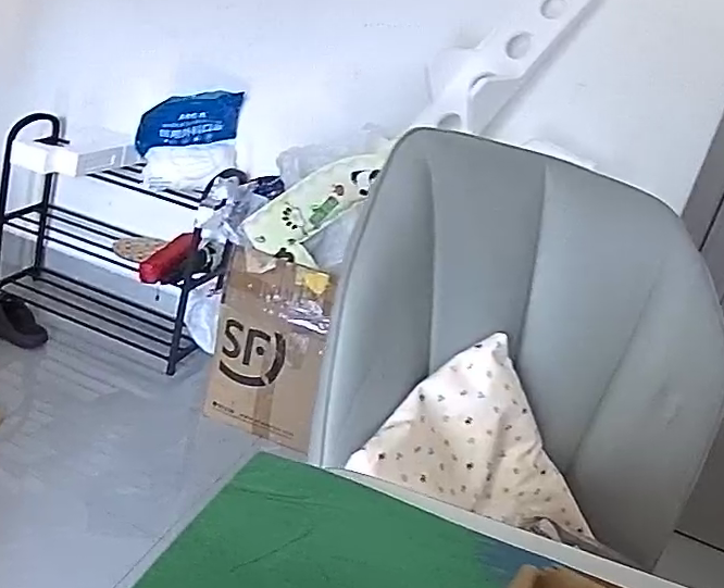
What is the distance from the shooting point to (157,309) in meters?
2.08

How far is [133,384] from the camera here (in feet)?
6.37

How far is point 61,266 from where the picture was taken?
7.355 ft

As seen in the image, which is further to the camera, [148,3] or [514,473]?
[148,3]

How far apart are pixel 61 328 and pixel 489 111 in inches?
48.57

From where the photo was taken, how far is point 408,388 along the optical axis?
0.77 metres

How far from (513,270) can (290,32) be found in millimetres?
1274

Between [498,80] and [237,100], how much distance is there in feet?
2.13

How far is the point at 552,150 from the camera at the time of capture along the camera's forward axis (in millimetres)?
1786

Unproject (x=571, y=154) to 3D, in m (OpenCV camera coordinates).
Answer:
(0.460, -0.325, 1.774)

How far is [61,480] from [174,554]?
51.24 inches

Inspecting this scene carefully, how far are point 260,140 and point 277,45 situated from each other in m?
0.24

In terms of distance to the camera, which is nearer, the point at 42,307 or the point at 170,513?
the point at 170,513

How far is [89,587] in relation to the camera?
130.0 centimetres

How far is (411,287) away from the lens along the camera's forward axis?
0.77m

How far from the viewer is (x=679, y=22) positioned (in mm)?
1624

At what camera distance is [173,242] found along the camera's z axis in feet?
6.34

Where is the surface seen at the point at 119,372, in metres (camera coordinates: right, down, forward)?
(-0.613, 0.178, 1.975)

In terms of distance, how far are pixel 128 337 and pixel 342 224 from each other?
2.478ft

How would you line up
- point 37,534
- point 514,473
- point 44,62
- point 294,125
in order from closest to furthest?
1. point 514,473
2. point 37,534
3. point 294,125
4. point 44,62

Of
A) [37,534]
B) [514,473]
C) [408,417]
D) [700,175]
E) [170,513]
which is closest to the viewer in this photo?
[408,417]

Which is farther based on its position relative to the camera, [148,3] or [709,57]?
[148,3]

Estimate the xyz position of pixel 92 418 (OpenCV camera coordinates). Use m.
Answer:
(-0.616, 0.263, 1.761)
